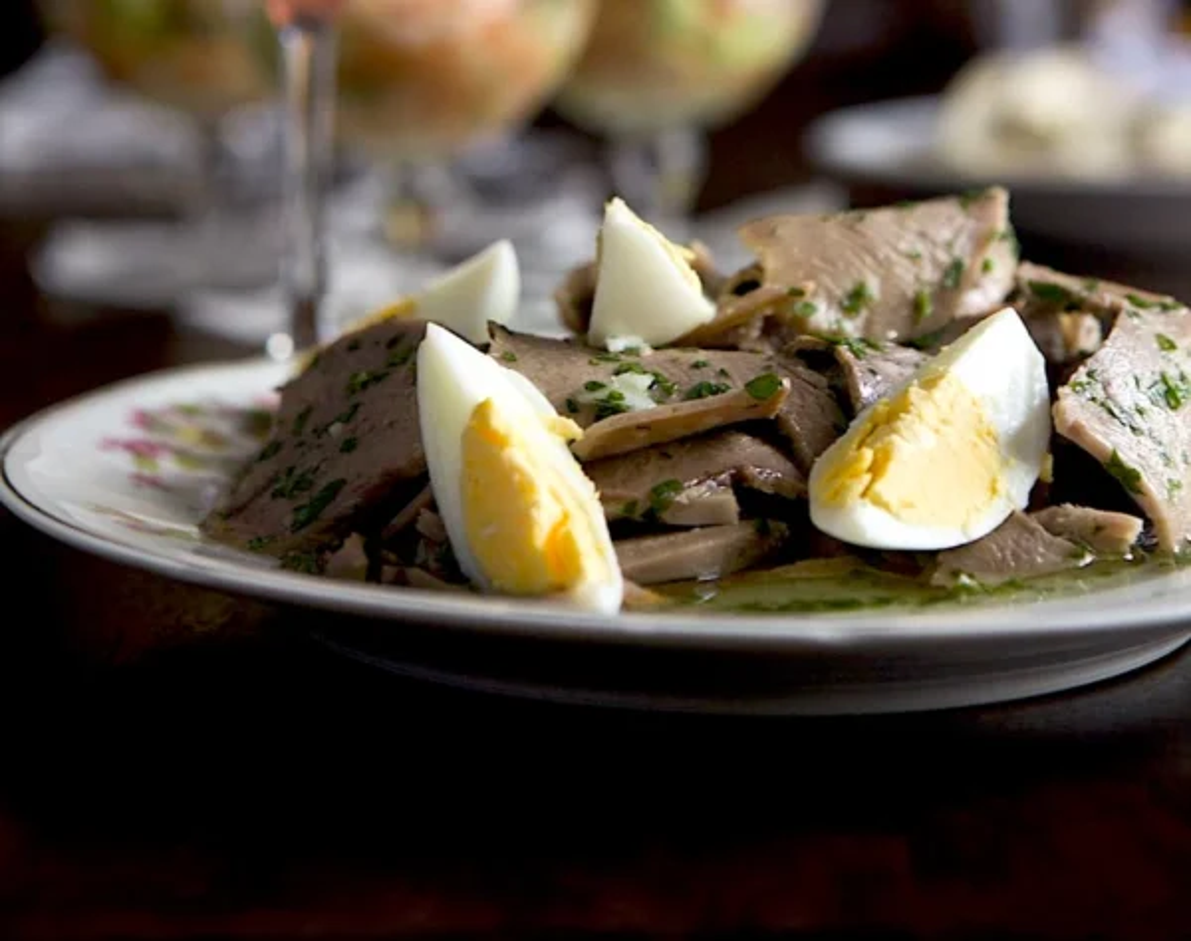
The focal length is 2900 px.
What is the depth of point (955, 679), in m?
0.480
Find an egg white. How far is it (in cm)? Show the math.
Location: (532, 419)
Edges: (423, 340), (612, 612)
Span in pixels = √((612 − 423)² + (612 − 340)²) = 331 px
Actual span ≈ 5.7 cm
Distance = focal length × actual span / span in pixels = 2900 × 5.7 / 331 = 49.9 cm
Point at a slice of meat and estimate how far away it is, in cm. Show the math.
Location: (673, 384)
Edges: (491, 352), (840, 415)
Span in pixels = √((840 − 491)² + (415 − 352)²) = 355 px
Actual span ≈ 6.4 cm
Distance = focal length × actual span / span in pixels = 2900 × 6.4 / 355 = 52.3 cm
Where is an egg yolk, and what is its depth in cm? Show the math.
Location: (523, 511)
Edges: (473, 411), (564, 590)
Span in pixels = √((564 − 473)² + (590 − 411)²) = 201 px
Actual span ≈ 3.3 cm
Distance = focal length × actual span / span in pixels = 2900 × 3.3 / 201 = 47.6 cm
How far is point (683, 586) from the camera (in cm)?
49.7
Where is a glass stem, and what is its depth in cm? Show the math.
Location: (306, 173)
Edges: (298, 348), (310, 22)
Span in pixels = √((310 − 298)² + (348 − 22)²) = 326 px
Actual span ≈ 9.0 cm
Distance = focal length × actual span / span in pixels = 2900 × 9.0 / 326 = 80.1 cm
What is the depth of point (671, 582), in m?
0.496
